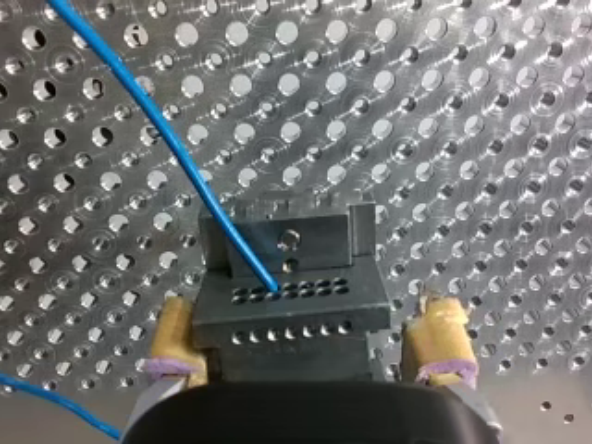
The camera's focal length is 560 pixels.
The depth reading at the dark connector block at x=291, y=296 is 12.9 cm.
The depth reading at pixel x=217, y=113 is 23.7 cm.
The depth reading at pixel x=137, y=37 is 22.5 cm.
